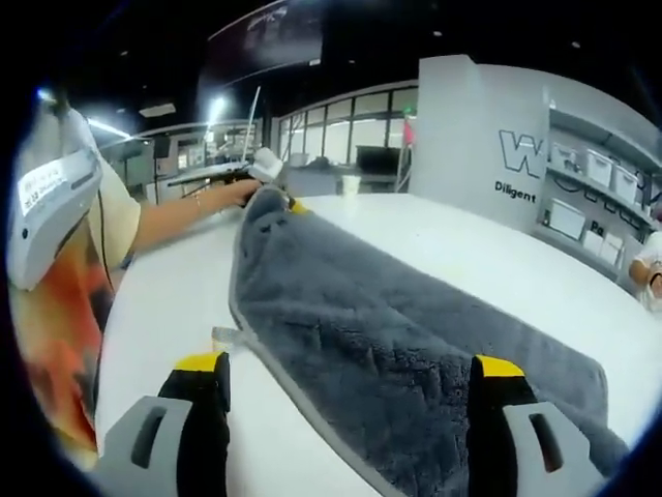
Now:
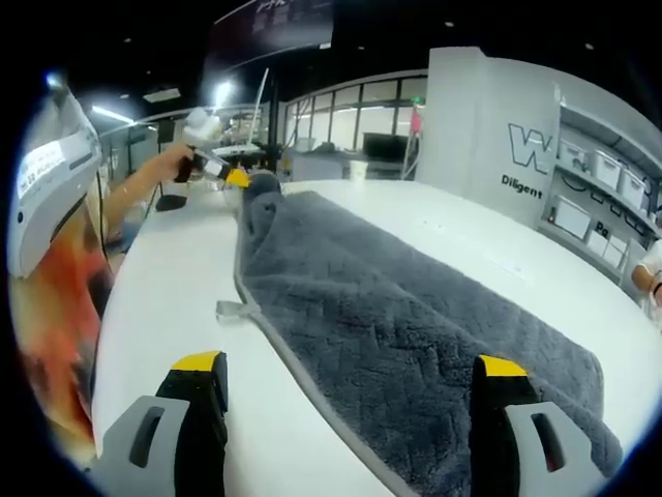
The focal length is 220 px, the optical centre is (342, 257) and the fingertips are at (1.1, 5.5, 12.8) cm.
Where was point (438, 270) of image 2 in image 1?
[434, 289]
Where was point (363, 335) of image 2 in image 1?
[362, 361]
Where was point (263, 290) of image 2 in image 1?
[259, 317]
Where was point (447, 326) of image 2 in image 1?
[447, 348]
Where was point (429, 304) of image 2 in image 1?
[427, 326]
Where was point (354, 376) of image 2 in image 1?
[356, 402]
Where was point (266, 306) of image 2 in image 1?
[262, 334]
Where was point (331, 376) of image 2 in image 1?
[333, 403]
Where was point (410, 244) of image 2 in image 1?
[405, 262]
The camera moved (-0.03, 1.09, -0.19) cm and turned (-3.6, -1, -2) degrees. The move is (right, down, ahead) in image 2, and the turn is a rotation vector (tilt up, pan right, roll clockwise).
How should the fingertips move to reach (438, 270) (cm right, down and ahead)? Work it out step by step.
Same point in image 1: (434, 289)
Lens distortion: small
Corrected for the turn = (434, 289) rotated by (3.6, 1, 2) degrees = (437, 278)
Disparity in y = 278 - 270 = 8 px, too small to triangulate
Estimated depth ≈ 27.9 cm
Right of the camera ≈ 13.1 cm
Down from the camera ≈ 1.8 cm
From the fingertips = (right, down, depth) - fingertips = (13.1, 1.8, 27.9) - (1.1, 5.5, 12.8) = (12.0, -3.7, 15.1) cm
Would the fingertips close on that exact spot? no
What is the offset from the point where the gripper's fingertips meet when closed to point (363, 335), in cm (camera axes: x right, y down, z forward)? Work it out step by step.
Same point in image 1: (362, 361)
Lens distortion: too large to triangulate
Estimated depth ≈ 17.2 cm
Right of the camera ≈ 1.8 cm
Down from the camera ≈ 6.5 cm
From the fingertips = (right, down, depth) - fingertips = (1.8, 6.5, 17.2) - (1.1, 5.5, 12.8) = (0.7, 1.0, 4.4) cm
Would the fingertips close on that exact spot? no
